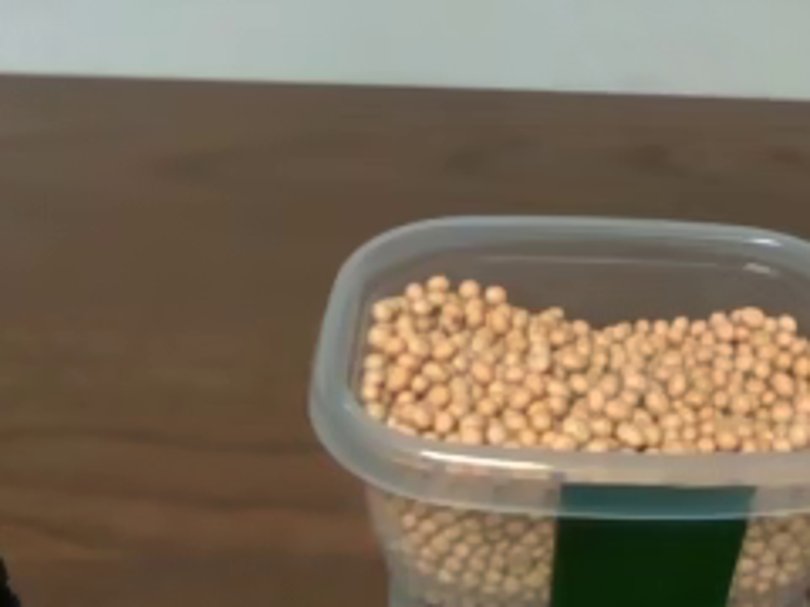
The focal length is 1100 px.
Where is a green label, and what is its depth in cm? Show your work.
Position in the image: (639, 568)
Edge pixels: (559, 551), (733, 568)
Size in the image = sqrt((733 - 559)^2 + (568 - 551)^2) = 175 px
True size ≈ 4.5 cm
Distance from the camera = focal length * true size / size in the image = 1100 * 4.5 / 175 = 28.3 cm
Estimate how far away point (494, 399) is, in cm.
30.0
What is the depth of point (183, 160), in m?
0.53
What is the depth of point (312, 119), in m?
0.58
